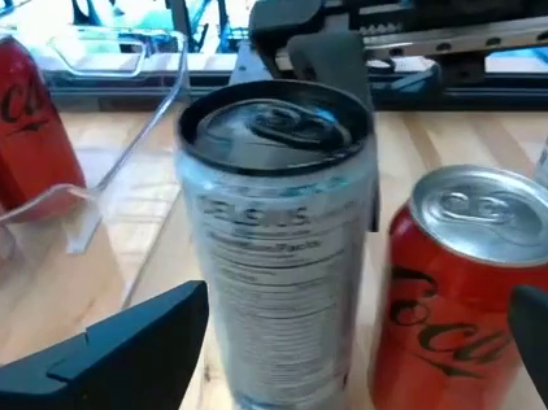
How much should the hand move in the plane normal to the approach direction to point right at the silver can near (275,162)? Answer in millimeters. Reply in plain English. The sideways and vertical offset from the gripper's axis to the silver can near (275,162) is 22 millimeters left and 35 millimeters up.
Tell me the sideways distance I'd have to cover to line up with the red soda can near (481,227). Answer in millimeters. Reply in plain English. The left-right offset of the red soda can near (481,227) with respect to the end effector is 40 millimeters right.
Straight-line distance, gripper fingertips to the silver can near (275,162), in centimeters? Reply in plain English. The silver can near (275,162) is located 4.3 centimeters from the end effector's fingertips.
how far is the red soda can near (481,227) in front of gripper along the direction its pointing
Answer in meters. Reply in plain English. The forward offset of the red soda can near (481,227) from the gripper's fingertips along the gripper's pointing direction is 0.028 meters.
